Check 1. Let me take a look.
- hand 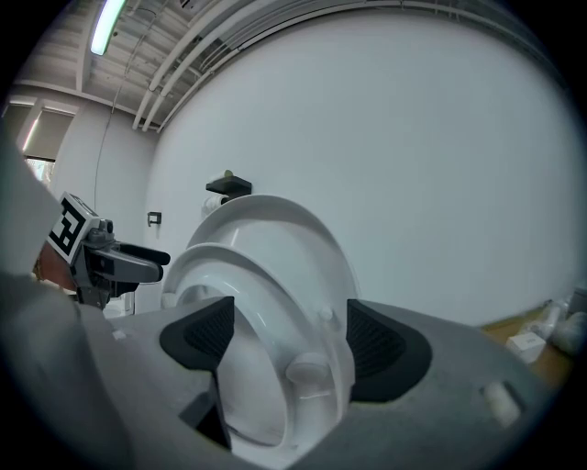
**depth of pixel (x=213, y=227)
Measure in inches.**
9.9 inches.

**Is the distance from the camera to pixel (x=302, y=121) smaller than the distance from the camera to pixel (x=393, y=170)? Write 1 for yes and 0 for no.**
0

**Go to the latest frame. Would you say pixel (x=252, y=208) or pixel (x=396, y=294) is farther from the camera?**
Pixel (x=396, y=294).

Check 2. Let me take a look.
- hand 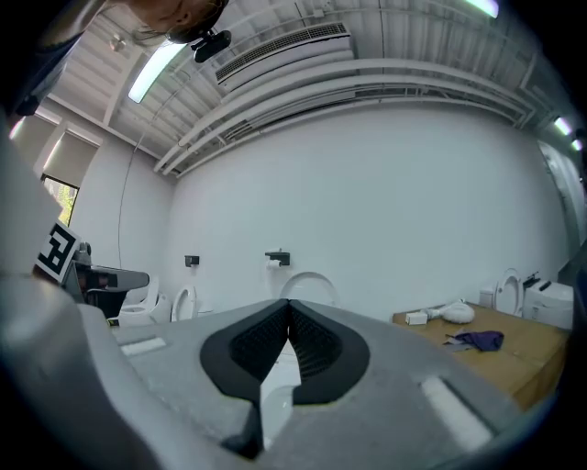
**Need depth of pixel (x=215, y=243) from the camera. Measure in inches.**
52.8 inches.

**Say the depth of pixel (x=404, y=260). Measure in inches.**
29.9 inches.

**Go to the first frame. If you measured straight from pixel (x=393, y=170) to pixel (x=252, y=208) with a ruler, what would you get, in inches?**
13.9 inches.

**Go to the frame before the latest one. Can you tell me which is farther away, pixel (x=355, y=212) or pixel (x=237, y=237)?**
Pixel (x=355, y=212).

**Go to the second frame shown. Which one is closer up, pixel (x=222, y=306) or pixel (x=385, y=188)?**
Pixel (x=385, y=188).

